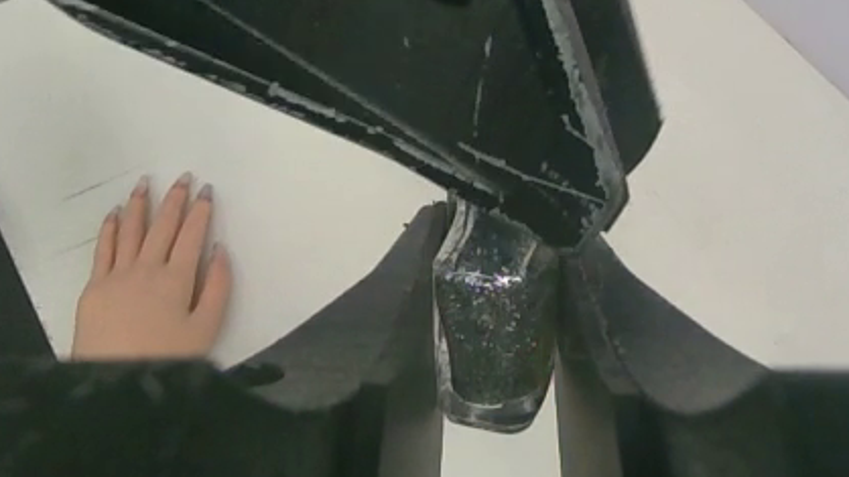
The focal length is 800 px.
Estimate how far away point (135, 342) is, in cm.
48.7
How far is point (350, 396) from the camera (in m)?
0.063
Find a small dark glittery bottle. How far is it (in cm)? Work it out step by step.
Pixel: (496, 342)
Edges: (490, 428), (497, 213)
Span in the image = √((497 - 490)² + (428 - 213)²) = 215 px
Physical span ≈ 3.1 cm
Depth = focal length · physical span / span in the image = 800 · 3.1 / 215 = 11.5 cm
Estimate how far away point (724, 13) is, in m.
0.828
